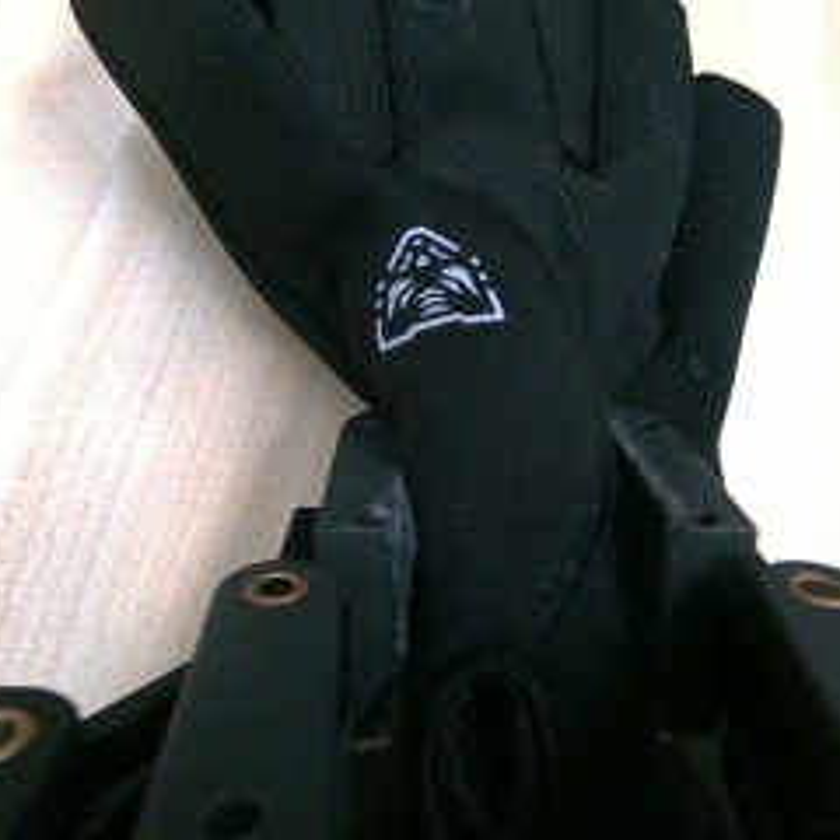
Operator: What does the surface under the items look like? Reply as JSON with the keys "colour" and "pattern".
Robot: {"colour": "pale beige", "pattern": "wood grain"}
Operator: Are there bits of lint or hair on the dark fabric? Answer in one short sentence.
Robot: Yes, a few fine pale fibres are stuck to it.
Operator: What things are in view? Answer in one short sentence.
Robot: A black glove with a white logo lies on a pale surface between the jaws of a black gripper.
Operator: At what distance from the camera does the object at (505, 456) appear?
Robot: Depth: 84 millimetres.
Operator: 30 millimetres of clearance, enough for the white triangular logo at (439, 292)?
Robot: Yep.
